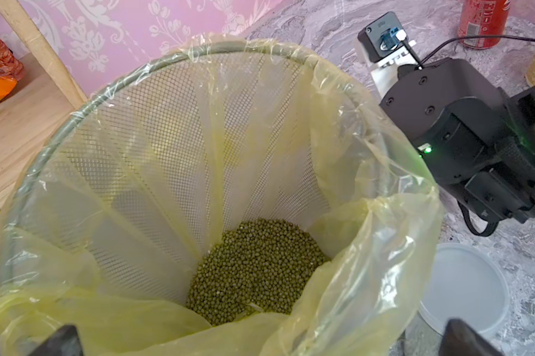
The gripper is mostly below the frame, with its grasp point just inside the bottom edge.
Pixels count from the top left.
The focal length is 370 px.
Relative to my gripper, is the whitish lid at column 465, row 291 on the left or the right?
Right.

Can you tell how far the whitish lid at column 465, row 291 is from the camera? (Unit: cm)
Approx. 23.2 cm.

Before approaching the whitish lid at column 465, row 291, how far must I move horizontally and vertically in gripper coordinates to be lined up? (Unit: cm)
Right by 12.9 cm, down by 10.1 cm.

